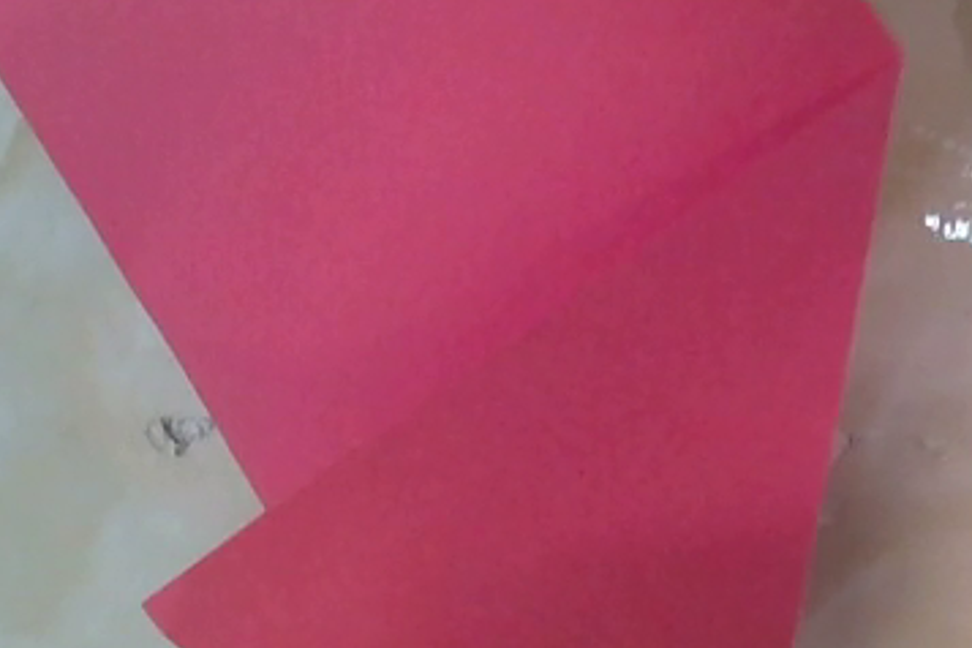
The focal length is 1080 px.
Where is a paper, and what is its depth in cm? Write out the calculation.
Pixel: (450, 83)
Opposite edges: (207, 404), (880, 151)
Apparent size = √((880 − 207)² + (404 − 151)²) = 719 px
Actual size ≈ 9.0 cm
Depth = focal length × actual size / apparent size = 1080 × 9.0 / 719 = 13.5 cm
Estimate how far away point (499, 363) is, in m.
0.130
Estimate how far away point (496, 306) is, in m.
0.130
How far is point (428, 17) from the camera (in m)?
0.132
